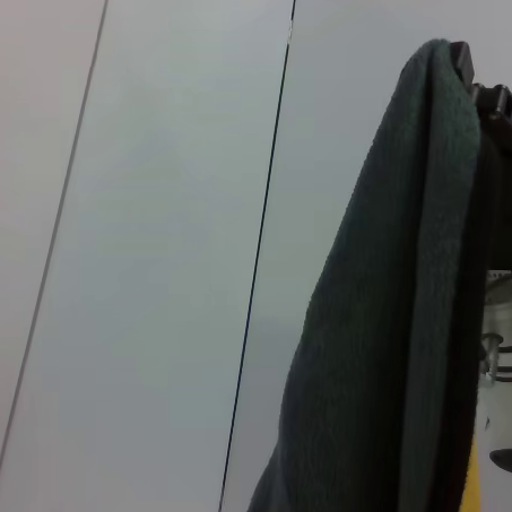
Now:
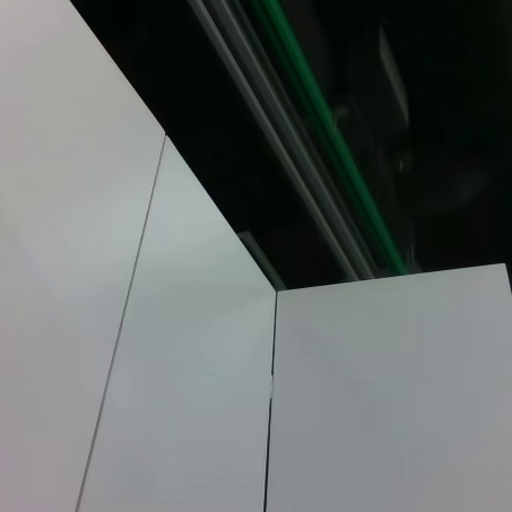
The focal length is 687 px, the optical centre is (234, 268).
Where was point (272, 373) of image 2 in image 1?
[293, 17]
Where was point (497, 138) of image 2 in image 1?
out of view
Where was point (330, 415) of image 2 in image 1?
[350, 63]
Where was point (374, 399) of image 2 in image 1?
[400, 47]
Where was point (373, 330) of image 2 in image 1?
out of view
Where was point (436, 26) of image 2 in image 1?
out of view
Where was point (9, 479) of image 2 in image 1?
[8, 59]
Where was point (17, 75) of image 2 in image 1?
out of view
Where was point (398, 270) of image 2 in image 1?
out of view
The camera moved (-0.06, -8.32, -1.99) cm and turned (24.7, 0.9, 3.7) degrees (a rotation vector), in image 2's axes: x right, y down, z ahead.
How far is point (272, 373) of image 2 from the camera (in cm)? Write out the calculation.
In image 1: (293, 17)
Lens distortion: small
With the camera's turn undone = (293, 17) rotated by (-24.7, -0.9, -3.7) degrees = (273, 321)
Parallax in y = 321 - 373 = -52 px
Pixels from centre = 321 - 268 = 53 px
Depth = (focal length * move down - pixels from centre * move ahead) / parallax = (687 * (-8.32) - 53 * (-1.99)) / (-52) = (-5715.84 - (-105.47)) / (-52) = -5610.37 / (-52) = 107.9 cm
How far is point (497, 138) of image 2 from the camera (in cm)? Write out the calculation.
In image 1: out of view, so can't triangulate
Estimated depth ≈ 250.8 cm
